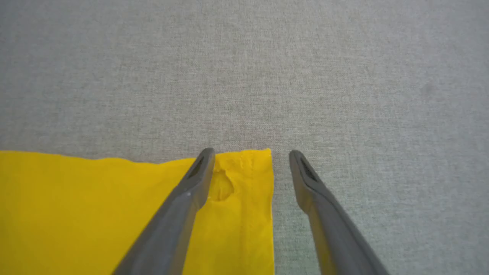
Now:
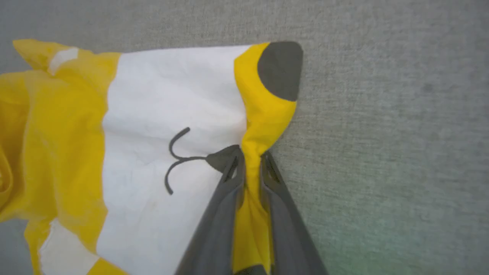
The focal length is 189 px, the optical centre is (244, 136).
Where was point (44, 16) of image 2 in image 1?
out of view
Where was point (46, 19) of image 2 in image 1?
out of view
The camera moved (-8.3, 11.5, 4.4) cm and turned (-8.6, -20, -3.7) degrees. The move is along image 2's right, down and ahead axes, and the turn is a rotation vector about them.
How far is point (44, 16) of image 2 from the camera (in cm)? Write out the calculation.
In image 1: out of view, so can't triangulate
Depth by eye: about 17.1 cm
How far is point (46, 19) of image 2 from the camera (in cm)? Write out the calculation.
In image 1: out of view, so can't triangulate
Depth by eye: about 16.8 cm
